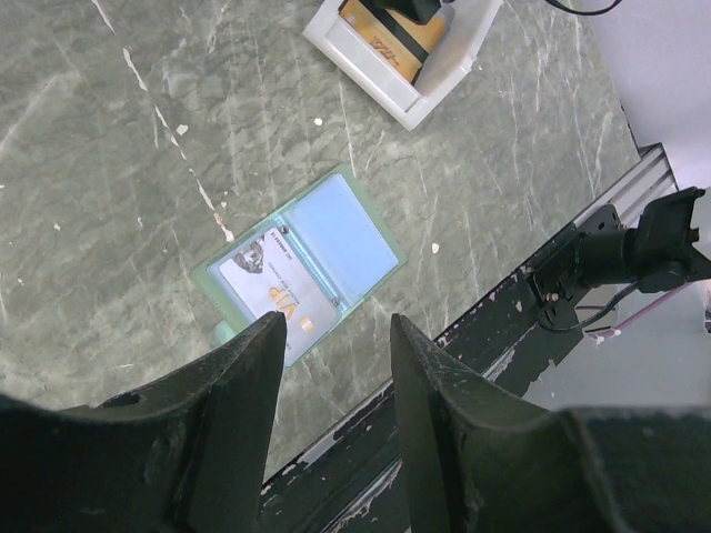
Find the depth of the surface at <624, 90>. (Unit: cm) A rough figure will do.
66
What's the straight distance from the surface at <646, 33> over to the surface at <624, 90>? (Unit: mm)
78
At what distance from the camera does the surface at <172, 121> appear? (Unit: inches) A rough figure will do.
12
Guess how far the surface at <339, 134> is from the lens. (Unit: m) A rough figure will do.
0.38
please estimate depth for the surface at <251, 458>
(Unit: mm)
107
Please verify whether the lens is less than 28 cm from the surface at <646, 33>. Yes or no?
no
